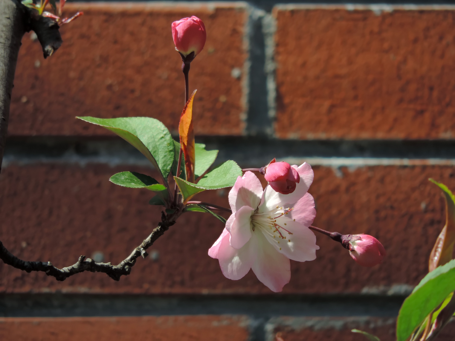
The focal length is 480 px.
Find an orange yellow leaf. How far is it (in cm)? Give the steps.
Location: (188, 138)
Endpoints: (189, 182), (194, 90)
Size in the image = √((194 - 189)² + (182 - 90)²) = 92 px
Physical size ≈ 2.7 cm
Distance = focal length × physical size / size in the image = 480 × 2.7 / 92 = 14.1 cm
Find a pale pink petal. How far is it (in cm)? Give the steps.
Location: (270, 265)
Endpoints: (256, 231), (281, 290)
Size in the image = √((281 - 256)² + (290 - 231)²) = 64 px
Physical size ≈ 2.0 cm
Distance = focal length × physical size / size in the image = 480 × 2.0 / 64 = 15.0 cm
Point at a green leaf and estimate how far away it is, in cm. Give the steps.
Location: (143, 138)
Endpoints: (77, 117), (174, 157)
Size in the image = √((174 - 77)² + (157 - 117)²) = 105 px
Physical size ≈ 3.4 cm
Distance = focal length × physical size / size in the image = 480 × 3.4 / 105 = 15.5 cm
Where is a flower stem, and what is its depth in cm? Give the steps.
Location: (186, 99)
Endpoints: (175, 205), (187, 62)
Size in the image = √((187 - 175)² + (205 - 62)²) = 144 px
Physical size ≈ 4.5 cm
Distance = focal length × physical size / size in the image = 480 × 4.5 / 144 = 15.0 cm
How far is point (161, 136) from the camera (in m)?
0.156
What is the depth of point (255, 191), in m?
0.146
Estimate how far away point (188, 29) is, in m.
0.143
